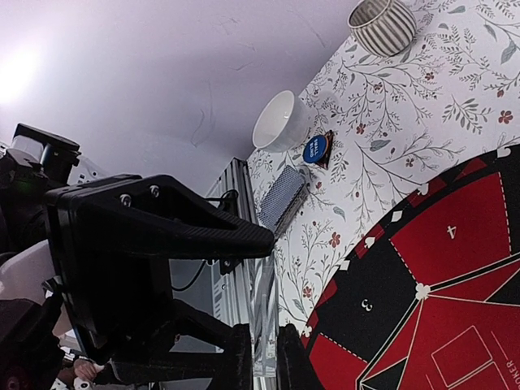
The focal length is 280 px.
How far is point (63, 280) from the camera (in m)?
0.105
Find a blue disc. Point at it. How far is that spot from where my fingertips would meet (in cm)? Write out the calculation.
Where the fingertips would meet: pixel (265, 335), depth ≈ 9.3 cm
Blue disc: pixel (314, 150), depth ≈ 41.7 cm
Ahead = object depth - fingertip depth = 41.7 - 9.3 = 32.4 cm
Right of the fingertips ≈ 8.1 cm
Down from the fingertips ≈ -11.8 cm
Total distance = √(ahead² + right² + down²) = √(32.4² + 8.1² + (-11.8)²) = 35.4 cm
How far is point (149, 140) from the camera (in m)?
0.666
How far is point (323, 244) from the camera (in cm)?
35.3
